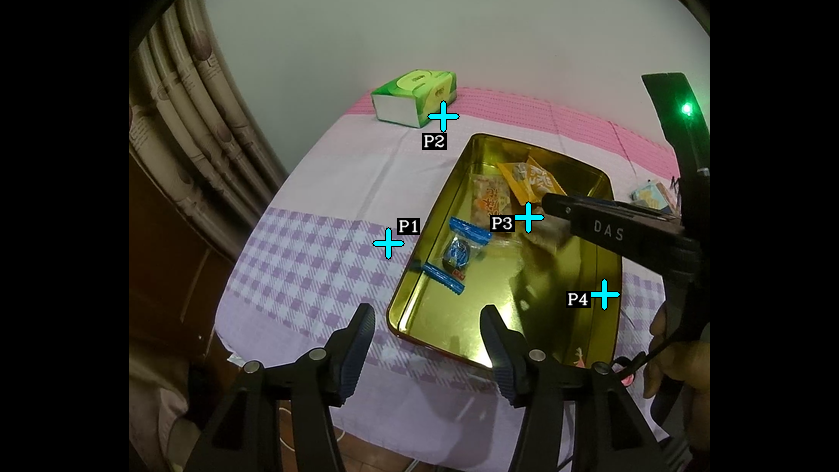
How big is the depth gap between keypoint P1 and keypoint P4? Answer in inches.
3.2 in

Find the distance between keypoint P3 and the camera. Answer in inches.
8.6 in

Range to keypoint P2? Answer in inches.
14.5 in

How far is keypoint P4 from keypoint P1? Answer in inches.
8.7 in

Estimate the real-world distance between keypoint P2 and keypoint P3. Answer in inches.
9.9 in

